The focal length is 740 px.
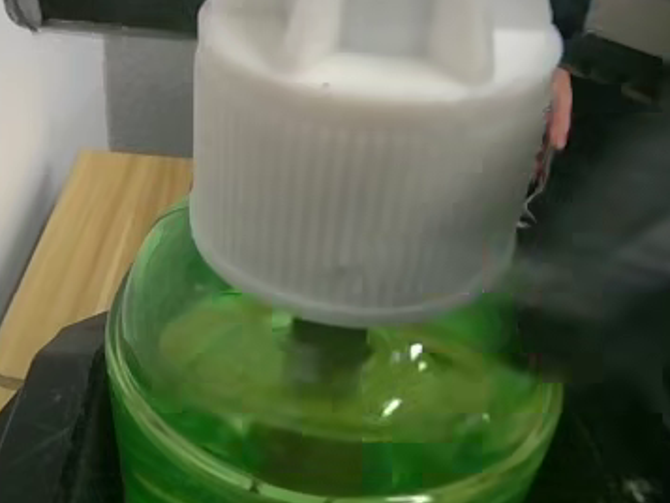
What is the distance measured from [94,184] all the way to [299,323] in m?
0.48

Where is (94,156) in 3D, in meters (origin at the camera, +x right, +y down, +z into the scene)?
(-0.180, -0.071, 0.536)

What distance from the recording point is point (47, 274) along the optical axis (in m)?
0.43

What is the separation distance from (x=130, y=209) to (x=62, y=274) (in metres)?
0.08

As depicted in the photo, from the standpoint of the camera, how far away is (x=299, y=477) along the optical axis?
0.06m

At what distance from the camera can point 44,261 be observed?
442mm

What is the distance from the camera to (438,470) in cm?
6.3

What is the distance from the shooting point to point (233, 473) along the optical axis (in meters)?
0.06

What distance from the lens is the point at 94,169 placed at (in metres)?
0.52

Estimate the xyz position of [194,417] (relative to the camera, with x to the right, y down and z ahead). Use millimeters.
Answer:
(-12, 14, 61)

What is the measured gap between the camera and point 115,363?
0.07 meters

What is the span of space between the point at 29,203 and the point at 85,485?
1.507 feet

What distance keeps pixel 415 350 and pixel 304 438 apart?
11 millimetres

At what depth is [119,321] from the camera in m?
0.07

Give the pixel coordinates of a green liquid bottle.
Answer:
[336, 470]
